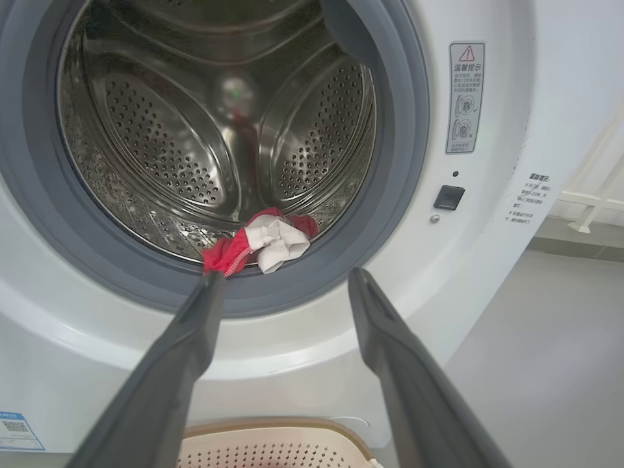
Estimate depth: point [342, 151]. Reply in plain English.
Point [342, 151] has a depth from the camera of 617 mm.
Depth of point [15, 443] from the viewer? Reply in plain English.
From the viewpoint of this photo, point [15, 443] is 354 mm away.
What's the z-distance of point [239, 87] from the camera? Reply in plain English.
The photo places point [239, 87] at a depth of 498 mm.
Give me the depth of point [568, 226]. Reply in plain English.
The distance from the camera to point [568, 226] comes out to 1482 mm.
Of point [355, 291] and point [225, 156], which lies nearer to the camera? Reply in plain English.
Between point [355, 291] and point [225, 156], the lens is nearest to point [355, 291].
